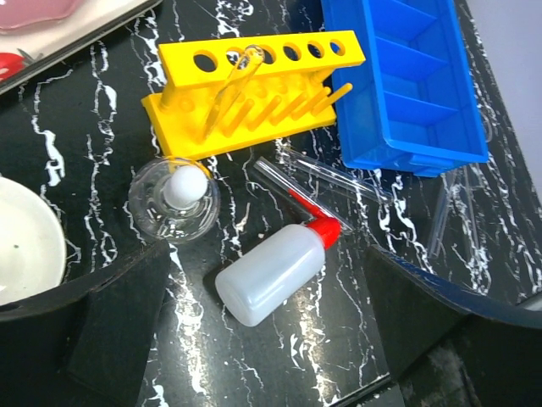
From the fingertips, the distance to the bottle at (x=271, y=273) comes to 15.9 cm.
